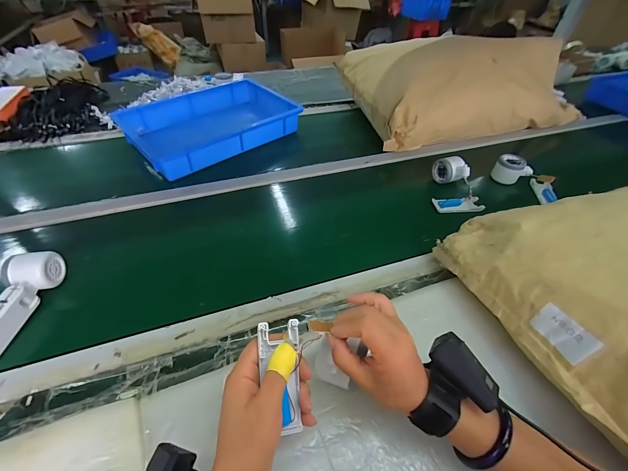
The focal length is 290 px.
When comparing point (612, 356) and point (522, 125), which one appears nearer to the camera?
point (612, 356)

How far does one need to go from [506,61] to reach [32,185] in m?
1.551

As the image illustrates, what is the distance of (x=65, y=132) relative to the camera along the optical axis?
805 millimetres

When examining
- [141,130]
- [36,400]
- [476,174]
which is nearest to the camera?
[36,400]

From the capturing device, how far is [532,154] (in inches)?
36.08

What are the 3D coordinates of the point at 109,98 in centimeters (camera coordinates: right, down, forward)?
(-71.9, -48.2, 100.9)

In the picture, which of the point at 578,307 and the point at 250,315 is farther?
the point at 250,315

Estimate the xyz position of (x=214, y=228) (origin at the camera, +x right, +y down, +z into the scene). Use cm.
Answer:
(-29.3, -2.1, 84.6)

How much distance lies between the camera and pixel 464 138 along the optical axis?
77.2cm

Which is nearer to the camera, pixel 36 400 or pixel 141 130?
pixel 36 400

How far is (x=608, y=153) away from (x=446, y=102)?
2.613 ft

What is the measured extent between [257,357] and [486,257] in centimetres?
33.3

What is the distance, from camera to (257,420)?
22.7 cm

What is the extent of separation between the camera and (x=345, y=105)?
3.256ft

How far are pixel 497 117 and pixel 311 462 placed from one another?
2.881ft

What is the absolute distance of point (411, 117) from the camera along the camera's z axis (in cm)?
70.4

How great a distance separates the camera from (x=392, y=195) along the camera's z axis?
0.781 m

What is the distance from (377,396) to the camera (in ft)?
0.910

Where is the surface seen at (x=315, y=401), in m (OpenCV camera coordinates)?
(0.002, 0.202, 0.349)

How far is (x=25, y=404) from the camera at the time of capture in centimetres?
34.2

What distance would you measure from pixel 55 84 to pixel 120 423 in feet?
3.739

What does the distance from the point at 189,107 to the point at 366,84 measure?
52.5 cm

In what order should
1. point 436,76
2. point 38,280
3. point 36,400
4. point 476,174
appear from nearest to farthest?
point 36,400 → point 38,280 → point 436,76 → point 476,174
